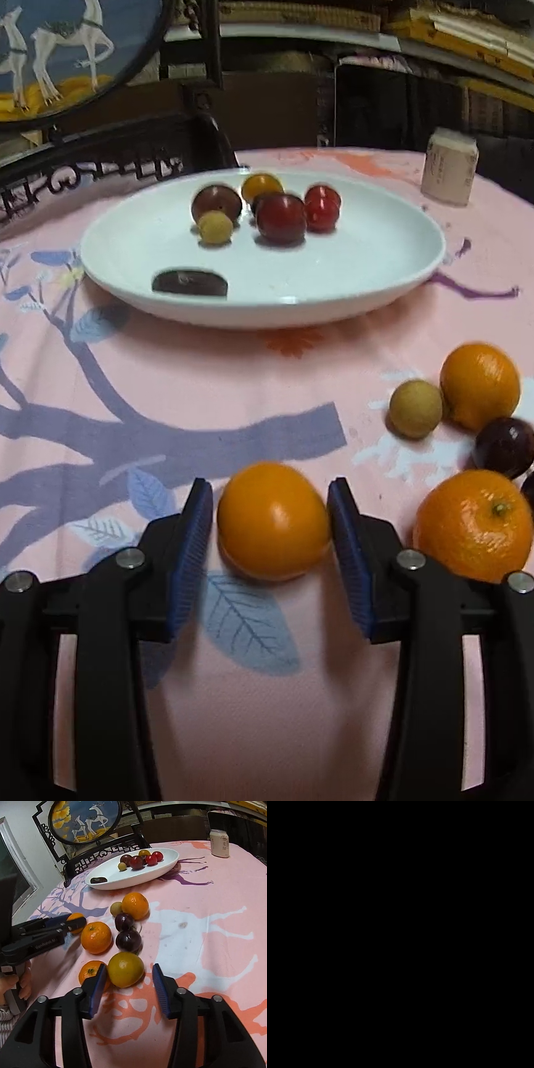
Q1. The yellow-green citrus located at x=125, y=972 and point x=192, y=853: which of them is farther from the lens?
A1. point x=192, y=853

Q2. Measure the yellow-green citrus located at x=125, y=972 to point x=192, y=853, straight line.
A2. 16.2 in

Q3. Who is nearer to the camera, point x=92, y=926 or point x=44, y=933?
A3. point x=44, y=933

